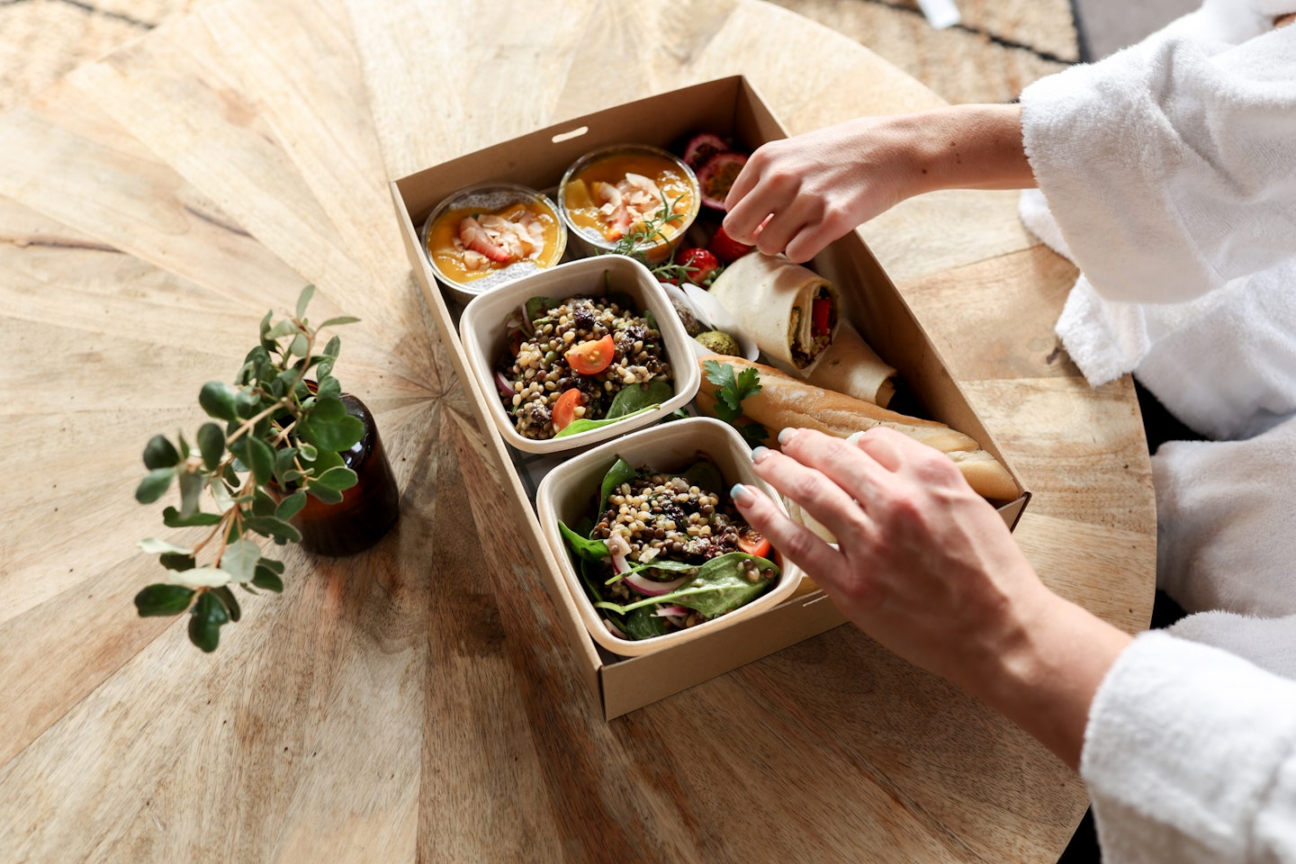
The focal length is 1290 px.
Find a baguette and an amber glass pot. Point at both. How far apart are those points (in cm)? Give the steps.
Baguette: at (856, 420), depth ≈ 89.3 cm
Amber glass pot: at (356, 500), depth ≈ 83.9 cm
Offset across the image ≈ 33.8 cm
Depth offset = 89.3 - 83.9 = 5.4 cm
Straight-line distance = √(offset across the image² + depth offset²) = √(33.8² + 5.4²) = 34.2 cm
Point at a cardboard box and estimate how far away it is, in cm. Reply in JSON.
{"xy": [832, 263], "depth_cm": 98.9}
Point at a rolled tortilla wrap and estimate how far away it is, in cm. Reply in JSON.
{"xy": [778, 306], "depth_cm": 93.0}
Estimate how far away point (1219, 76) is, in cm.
85.9
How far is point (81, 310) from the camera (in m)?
0.969
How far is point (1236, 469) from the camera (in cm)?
96.9
